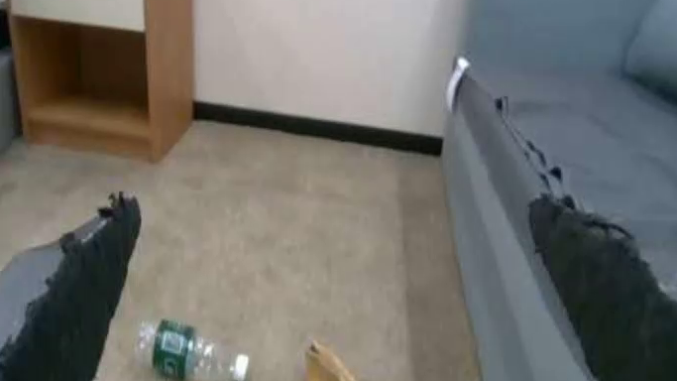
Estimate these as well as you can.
the green label depth (from camera):
74.4cm
width of the green label:
5.5cm
